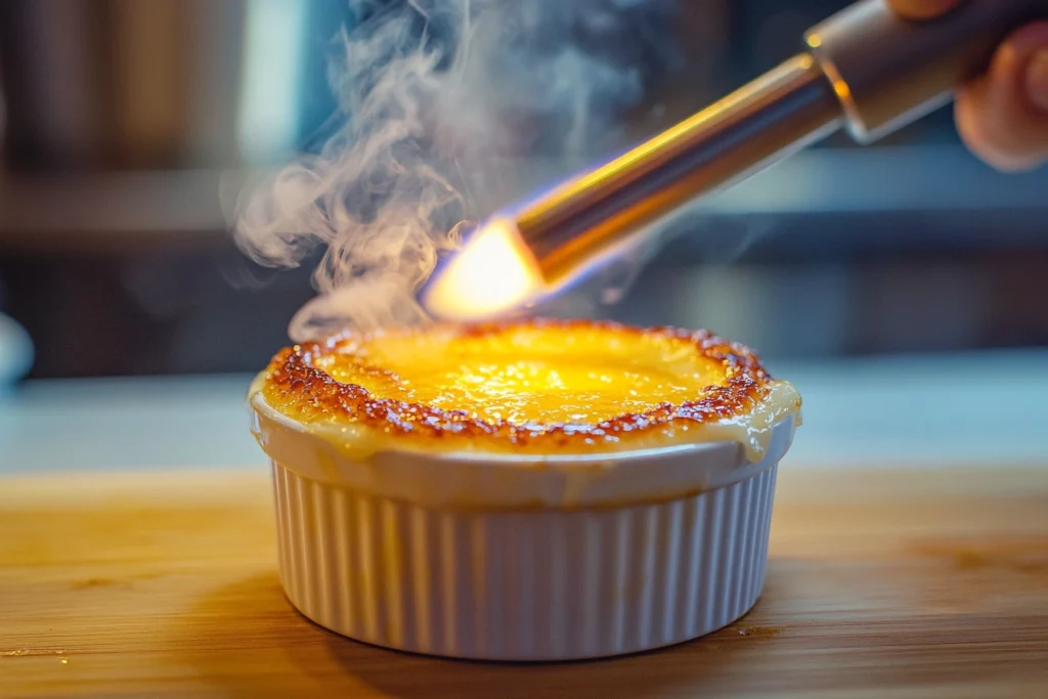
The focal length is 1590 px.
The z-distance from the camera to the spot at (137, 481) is 33.7 centimetres.
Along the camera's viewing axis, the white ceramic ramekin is 25.2 centimetres out.
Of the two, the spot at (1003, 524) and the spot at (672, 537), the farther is the spot at (1003, 524).
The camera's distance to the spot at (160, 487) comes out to 33.4 centimetres.
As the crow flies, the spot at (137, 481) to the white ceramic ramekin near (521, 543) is 11.7 centimetres.
